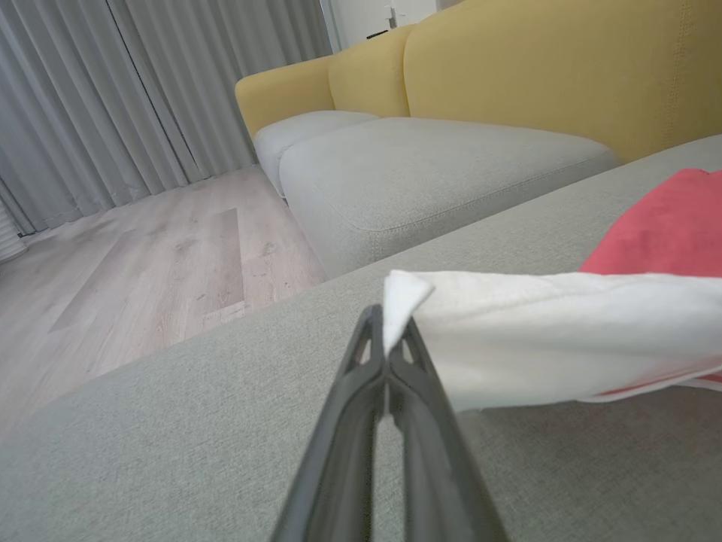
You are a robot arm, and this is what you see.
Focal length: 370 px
which farther the point at (516, 192) vs the point at (421, 382)	point at (516, 192)
nearest to cam (the point at (238, 248)|the point at (333, 68))	point at (238, 248)
the point at (68, 110)/the point at (16, 454) closer to camera	point at (16, 454)
the point at (319, 100) distance from the point at (421, 382) (m)	2.75
sensor-to-point at (319, 100) distance (m)	2.54
